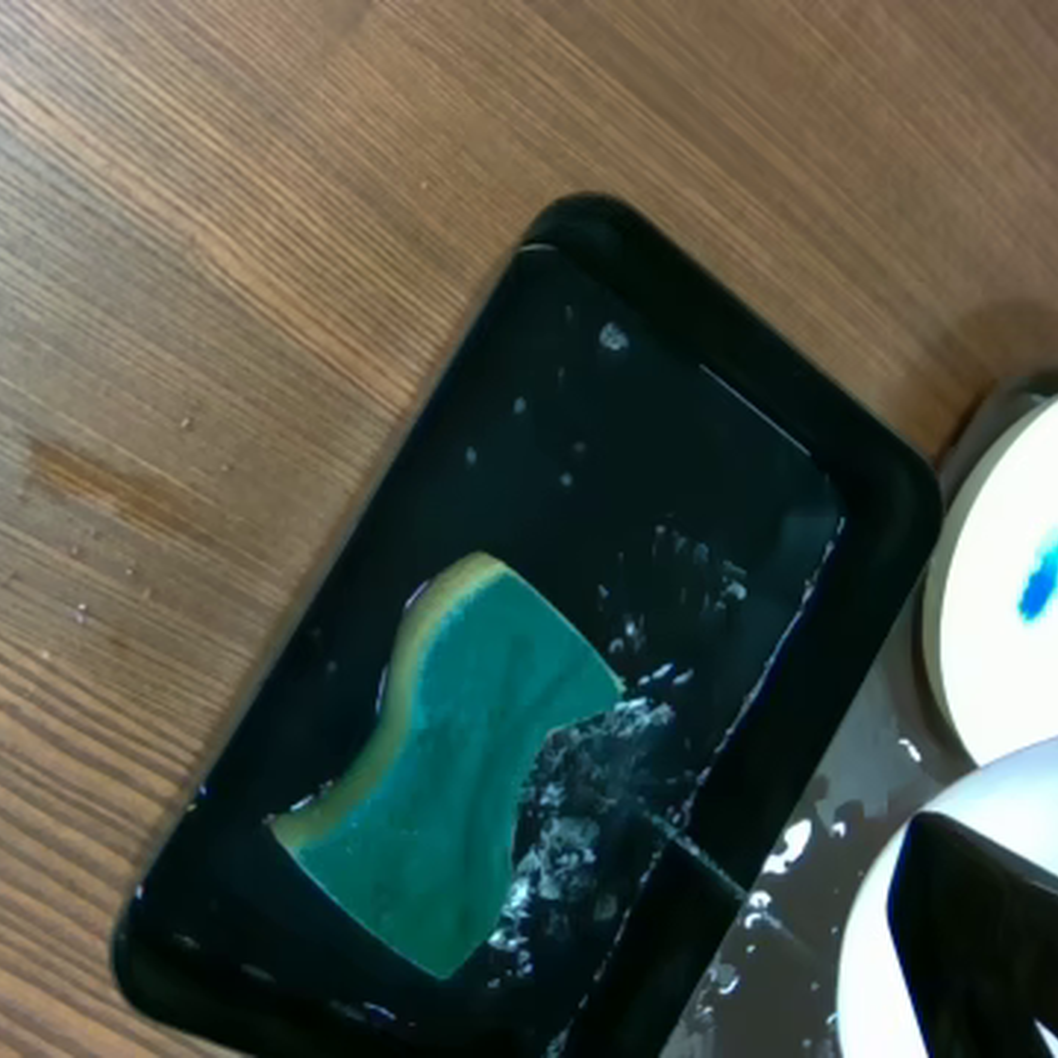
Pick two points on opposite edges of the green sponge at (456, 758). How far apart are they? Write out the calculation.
Physical span ≈ 12.1 cm
Edge pixels: (356, 917), (552, 609)
Span in the image = √((552 - 356)² + (917 - 609)²) = 365 px
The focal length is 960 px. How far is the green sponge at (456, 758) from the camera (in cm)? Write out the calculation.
Depth = focal length · physical span / span in the image = 960 · 12.1 / 365 = 31.8 cm
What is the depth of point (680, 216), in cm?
33.3
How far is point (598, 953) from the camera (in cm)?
34.9
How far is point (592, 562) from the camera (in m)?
0.33
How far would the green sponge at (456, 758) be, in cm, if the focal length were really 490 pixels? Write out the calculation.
Depth = focal length · physical span / span in the image = 490 · 12.1 / 365 = 16.2 cm
